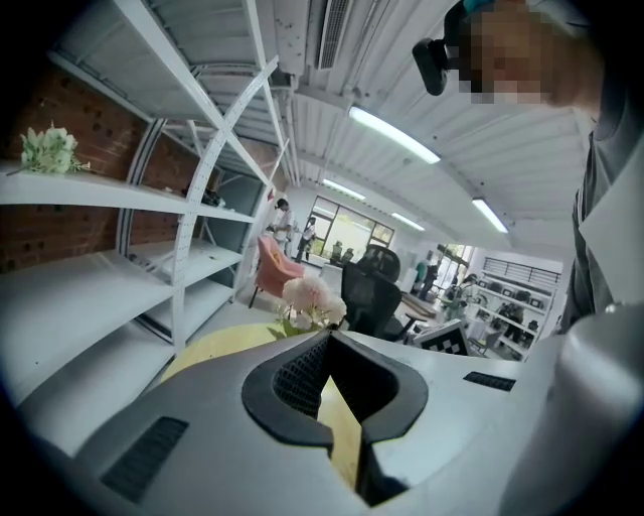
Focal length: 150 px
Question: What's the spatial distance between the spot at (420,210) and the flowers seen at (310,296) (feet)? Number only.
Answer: 15.2

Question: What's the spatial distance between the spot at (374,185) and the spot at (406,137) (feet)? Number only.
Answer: 7.5

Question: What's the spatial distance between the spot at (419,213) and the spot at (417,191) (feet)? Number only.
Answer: 3.1

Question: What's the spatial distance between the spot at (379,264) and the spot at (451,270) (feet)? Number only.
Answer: 19.0

